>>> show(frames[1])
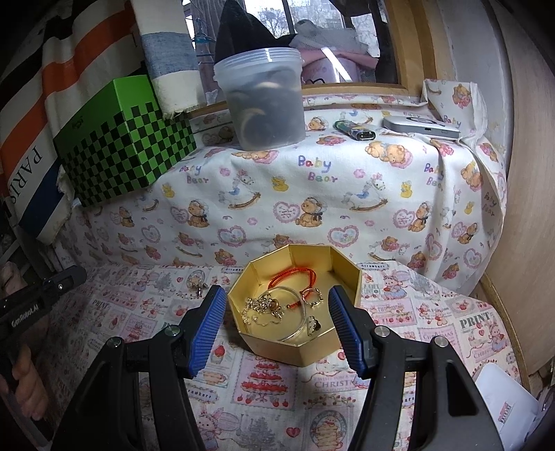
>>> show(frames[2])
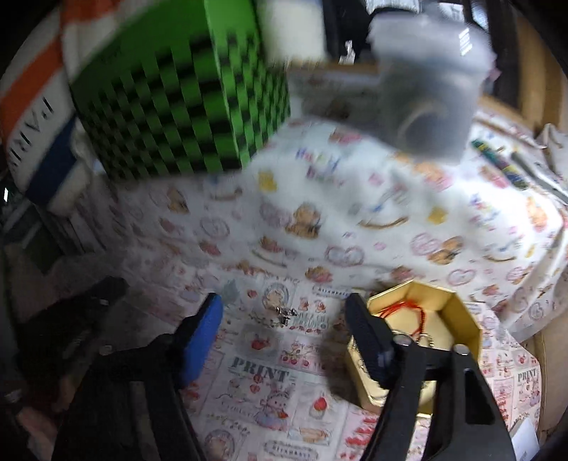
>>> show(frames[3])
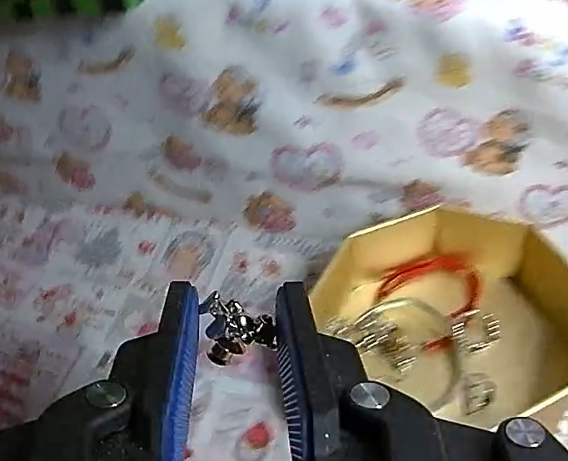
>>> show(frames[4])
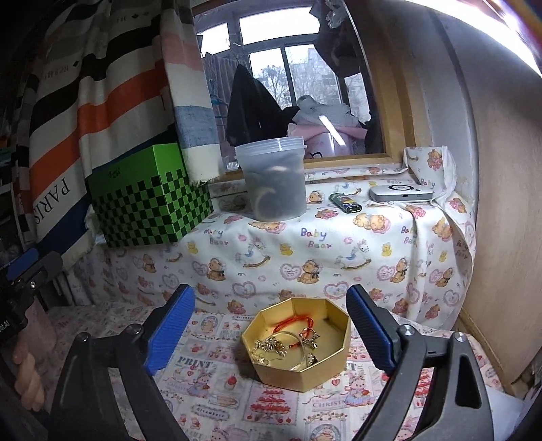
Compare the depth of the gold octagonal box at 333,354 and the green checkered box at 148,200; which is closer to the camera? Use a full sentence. The gold octagonal box at 333,354 and the green checkered box at 148,200 differ in depth, and the closer of them is the gold octagonal box.
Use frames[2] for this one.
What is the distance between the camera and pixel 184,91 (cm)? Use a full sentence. From where the picture was taken, pixel 184,91 is about 9.6cm away.
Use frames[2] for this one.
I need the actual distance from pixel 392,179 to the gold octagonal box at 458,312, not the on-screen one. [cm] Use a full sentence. Taking depth into account, pixel 392,179 and the gold octagonal box at 458,312 are 14.8cm apart.
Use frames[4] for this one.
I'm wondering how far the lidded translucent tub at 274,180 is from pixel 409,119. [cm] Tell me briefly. Straight-line distance, pixel 409,119 to the lidded translucent tub at 274,180: 29.0cm.
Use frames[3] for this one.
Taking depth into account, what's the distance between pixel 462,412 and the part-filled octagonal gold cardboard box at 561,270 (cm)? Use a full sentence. The estimated distance from the part-filled octagonal gold cardboard box at 561,270 to pixel 462,412 is 7.8cm.
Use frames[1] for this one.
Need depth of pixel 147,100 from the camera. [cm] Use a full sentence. The depth of pixel 147,100 is 17.8cm.
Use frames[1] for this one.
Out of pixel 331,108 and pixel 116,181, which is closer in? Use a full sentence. Measured from the camera, the closer of pixel 331,108 and pixel 116,181 is pixel 116,181.
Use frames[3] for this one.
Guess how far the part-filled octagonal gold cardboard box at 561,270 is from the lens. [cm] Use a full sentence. The camera depth at the part-filled octagonal gold cardboard box at 561,270 is 21.3cm.
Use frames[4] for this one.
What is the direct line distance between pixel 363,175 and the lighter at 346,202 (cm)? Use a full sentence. The distance from pixel 363,175 to the lighter at 346,202 is 9.7cm.
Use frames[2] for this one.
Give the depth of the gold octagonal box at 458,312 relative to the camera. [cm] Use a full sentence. The distance between the lens and the gold octagonal box at 458,312 is 15.2cm.
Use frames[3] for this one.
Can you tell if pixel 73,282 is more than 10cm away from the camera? Yep
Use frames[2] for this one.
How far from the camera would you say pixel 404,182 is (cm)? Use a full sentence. Pixel 404,182 has a depth from the camera of 12.7cm.
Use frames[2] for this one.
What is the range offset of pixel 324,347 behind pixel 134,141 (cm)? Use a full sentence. Along the optical axis, pixel 324,347 is offset behind pixel 134,141 by 5.1cm.
